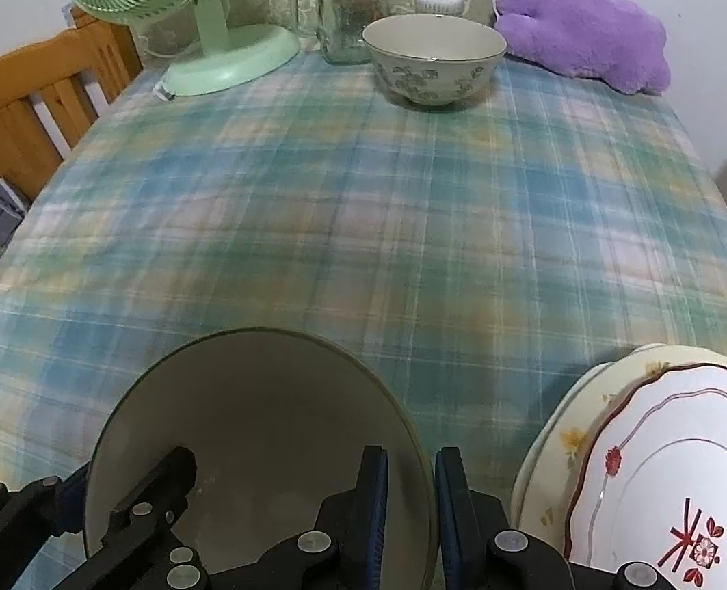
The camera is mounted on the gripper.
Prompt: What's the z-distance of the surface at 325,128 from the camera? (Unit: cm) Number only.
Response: 35

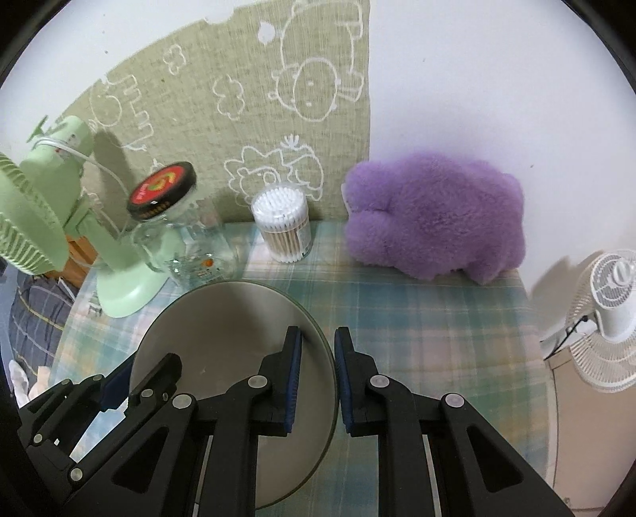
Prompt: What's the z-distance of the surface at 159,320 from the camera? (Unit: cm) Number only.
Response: 13

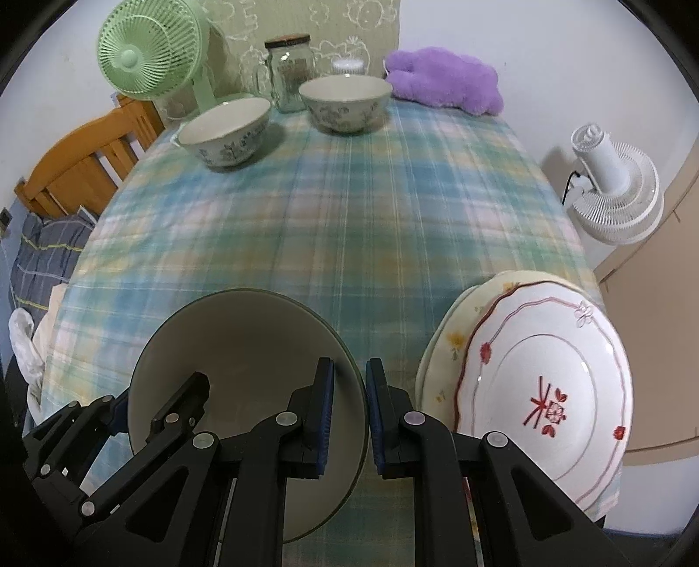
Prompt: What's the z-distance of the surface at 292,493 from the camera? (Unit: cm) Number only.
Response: 10

